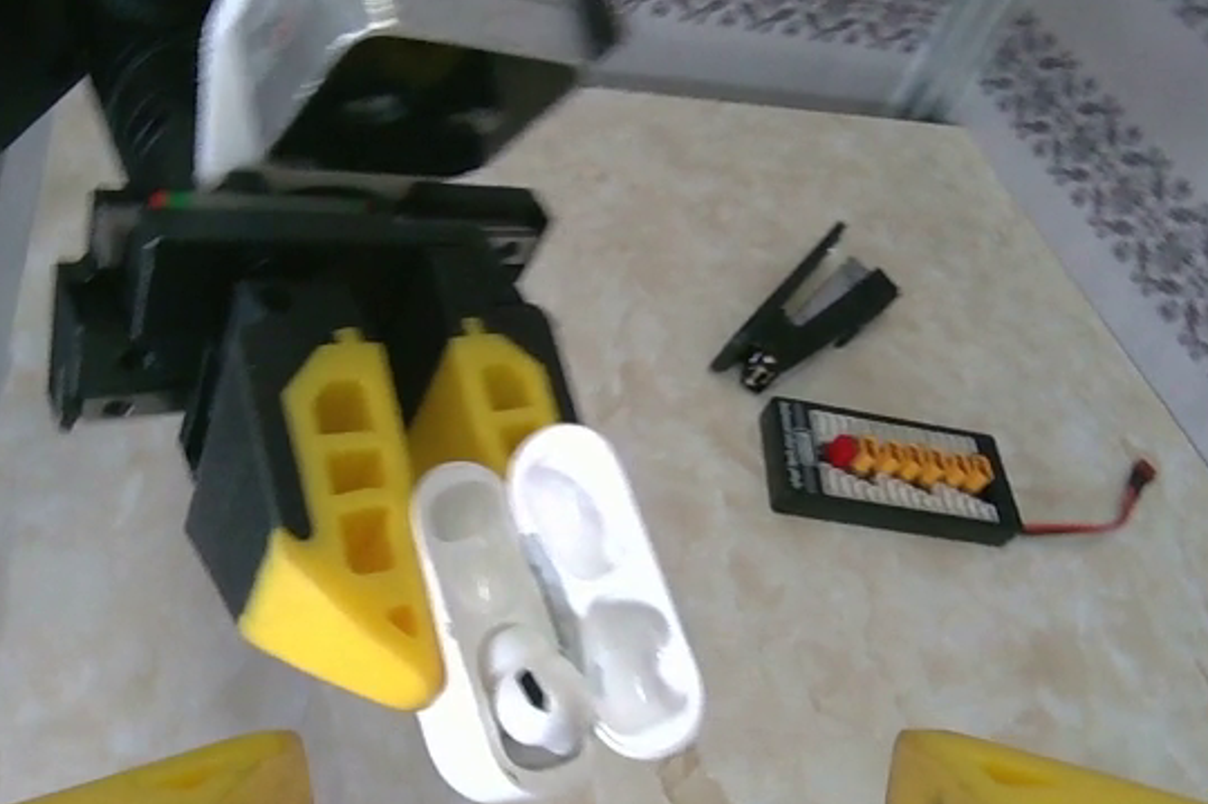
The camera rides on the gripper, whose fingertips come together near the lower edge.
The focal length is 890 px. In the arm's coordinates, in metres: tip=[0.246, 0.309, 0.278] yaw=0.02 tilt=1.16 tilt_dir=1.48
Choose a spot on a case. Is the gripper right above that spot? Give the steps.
Case: pixel (467, 572)
Where the gripper would land: below the picture
Offset right in the picture ≈ -0.013 m
Offset up in the picture ≈ 0.049 m
Picture right, in the arm's axes = (cos(yaw), sin(yaw)) = (cos(0.02), sin(0.02)) = (1.000, 0.020)
Picture up, in the arm's axes = (-sin(yaw), cos(yaw)) = (-0.020, 1.000)
Move = offset right · picture right + offset up · picture up = -0.013 · (1.000, 0.020) + 0.049 · (-0.020, 1.000) = (-0.014, 0.049) m
Target = tip + move = (0.246, 0.309) + (-0.014, 0.049) = (0.232, 0.358) m
Distance to move = √((-0.014)² + 0.049²) = 0.051 m
Lined up (within 0.02 m)? 0.051 ≥ 0.02, so no
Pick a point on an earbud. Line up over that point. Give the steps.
Earbud: pixel (532, 706)
Where the gripper would land: below the picture
Offset right in the picture ≈ 0.000 m
Offset up in the picture ≈ 0.026 m
Picture right, in the arm's axes = (cos(yaw), sin(yaw)) = (cos(0.02), sin(0.02)) = (1.000, 0.020)
Picture up, in the arm's axes = (-sin(yaw), cos(yaw)) = (-0.020, 1.000)
Move = offset right · picture right + offset up · picture up = 0.000 · (1.000, 0.020) + 0.026 · (-0.020, 1.000) = (-0.001, 0.026) m
Target = tip + move = (0.246, 0.309) + (-0.001, 0.026) = (0.245, 0.335) m
Distance to move = √((-0.001)² + 0.026²) = 0.026 m
Already lined up (within 0.02 m)? 0.026 ≥ 0.02, so no
